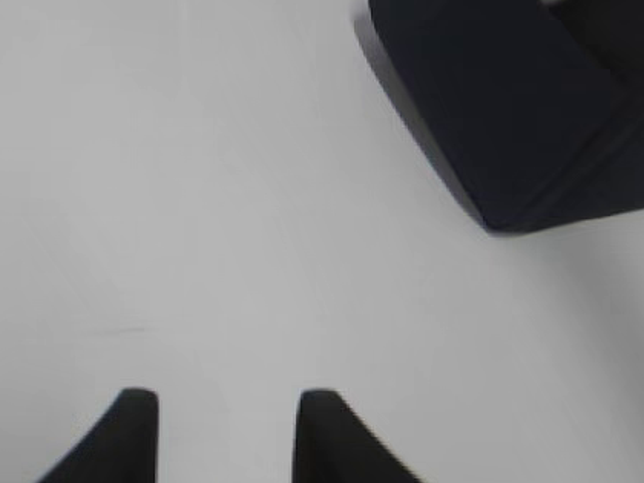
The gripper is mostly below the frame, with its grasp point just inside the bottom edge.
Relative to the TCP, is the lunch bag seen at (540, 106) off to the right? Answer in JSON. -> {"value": true}
